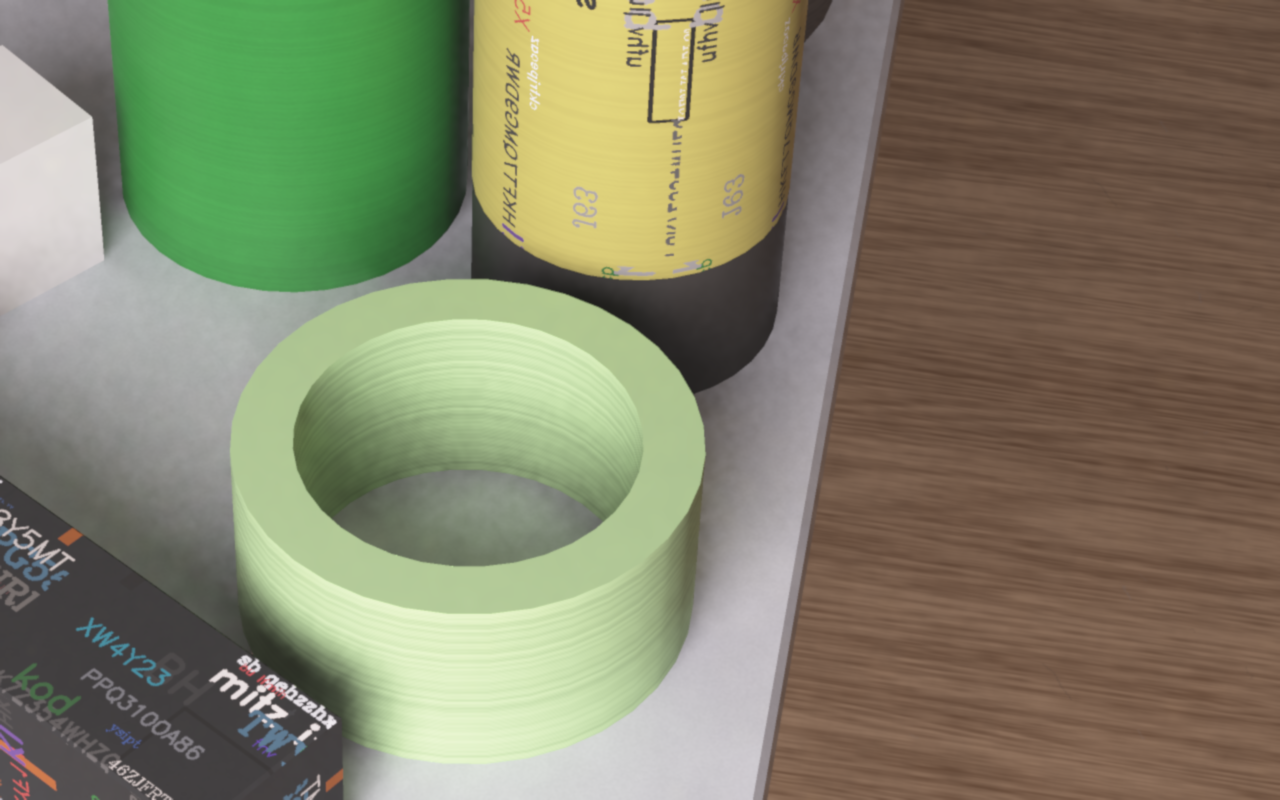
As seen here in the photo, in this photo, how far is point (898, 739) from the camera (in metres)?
1.550

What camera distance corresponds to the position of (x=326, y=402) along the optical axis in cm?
77.1

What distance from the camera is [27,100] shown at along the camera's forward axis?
830 millimetres

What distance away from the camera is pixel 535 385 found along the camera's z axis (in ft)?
2.588

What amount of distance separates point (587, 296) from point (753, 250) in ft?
0.134

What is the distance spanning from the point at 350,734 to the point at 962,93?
1182 millimetres

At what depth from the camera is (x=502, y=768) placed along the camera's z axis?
0.747 metres

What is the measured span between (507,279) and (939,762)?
0.764 m

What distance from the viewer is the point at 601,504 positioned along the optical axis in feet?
2.619

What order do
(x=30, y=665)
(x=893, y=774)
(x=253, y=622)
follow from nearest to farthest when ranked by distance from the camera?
(x=30, y=665)
(x=253, y=622)
(x=893, y=774)

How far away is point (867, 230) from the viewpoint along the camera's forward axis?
1798 mm

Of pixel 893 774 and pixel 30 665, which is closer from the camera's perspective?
pixel 30 665

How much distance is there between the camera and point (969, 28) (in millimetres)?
1924

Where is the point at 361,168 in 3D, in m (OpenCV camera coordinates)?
(-0.067, -0.056, 0.831)

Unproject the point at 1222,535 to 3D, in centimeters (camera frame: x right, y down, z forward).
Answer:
(27.8, 6.5, 165.1)

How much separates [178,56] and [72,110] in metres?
0.035

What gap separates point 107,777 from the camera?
0.693 m

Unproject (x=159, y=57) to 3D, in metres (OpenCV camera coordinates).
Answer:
(-0.113, -0.080, 0.814)

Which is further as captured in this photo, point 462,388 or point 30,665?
point 462,388

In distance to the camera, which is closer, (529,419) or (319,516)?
(319,516)

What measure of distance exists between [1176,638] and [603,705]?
2.922 feet

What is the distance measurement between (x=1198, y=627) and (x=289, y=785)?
37.94 inches

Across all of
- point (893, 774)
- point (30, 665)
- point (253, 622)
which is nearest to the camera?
point (30, 665)
